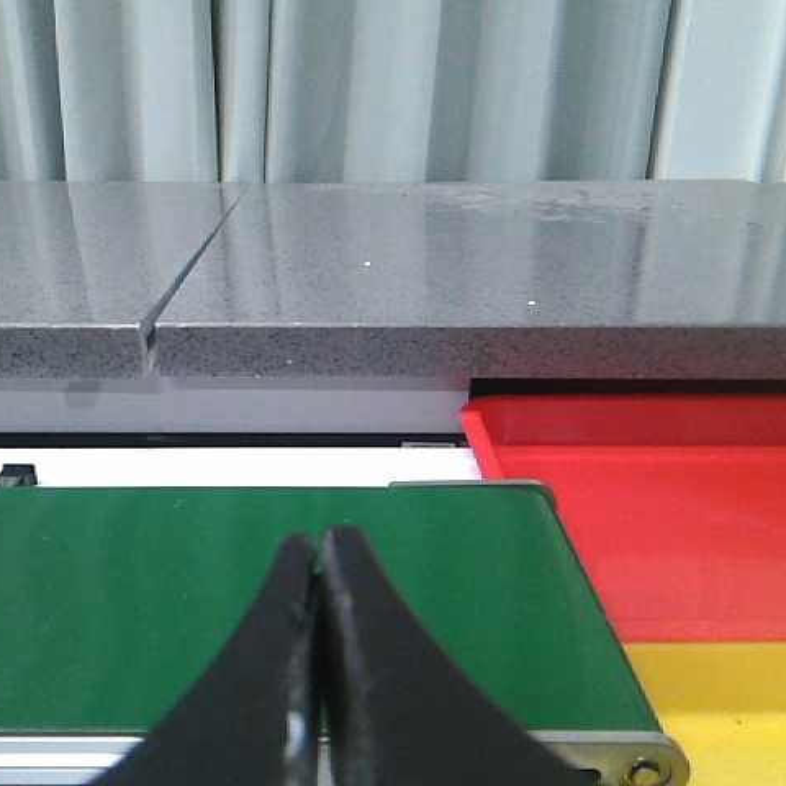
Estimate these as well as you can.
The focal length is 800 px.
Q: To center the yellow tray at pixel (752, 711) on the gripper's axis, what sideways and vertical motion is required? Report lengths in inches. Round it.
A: right by 7in, down by 7in
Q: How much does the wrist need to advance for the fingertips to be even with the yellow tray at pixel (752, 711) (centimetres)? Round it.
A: 17cm
